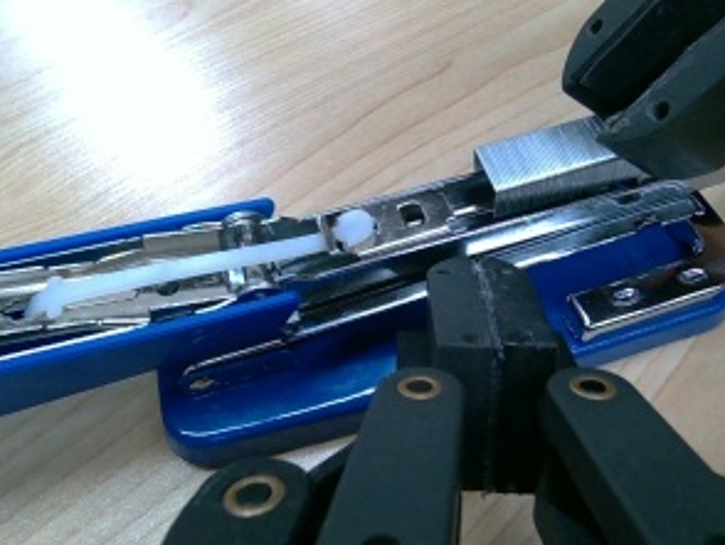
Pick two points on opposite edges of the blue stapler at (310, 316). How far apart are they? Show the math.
Real span ≈ 4.3 cm
Opposite edges: (289, 219), (336, 434)
Span in the image = √((336 - 289)² + (434 - 219)²) = 220 px
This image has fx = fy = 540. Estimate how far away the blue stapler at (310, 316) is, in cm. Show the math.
Depth = focal length × real span / span in the image = 540 × 4.3 / 220 = 10.6 cm
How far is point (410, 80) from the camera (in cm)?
18.1
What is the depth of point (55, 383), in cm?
8.7
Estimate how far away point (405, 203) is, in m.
0.105
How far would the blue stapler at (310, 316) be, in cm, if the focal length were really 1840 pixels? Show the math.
Depth = focal length × real span / span in the image = 1840 × 4.3 / 220 = 36.0 cm
